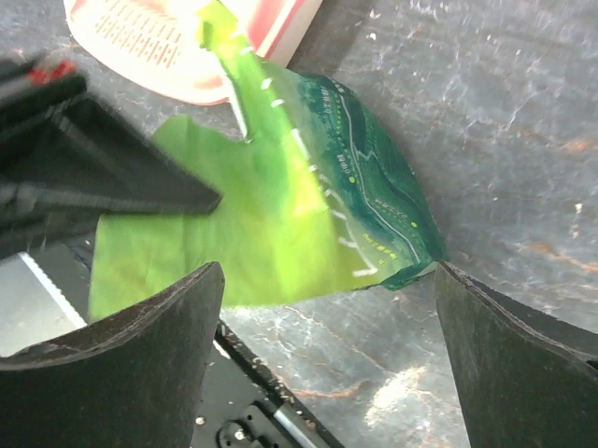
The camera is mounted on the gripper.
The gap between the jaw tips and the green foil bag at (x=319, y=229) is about 48 mm.
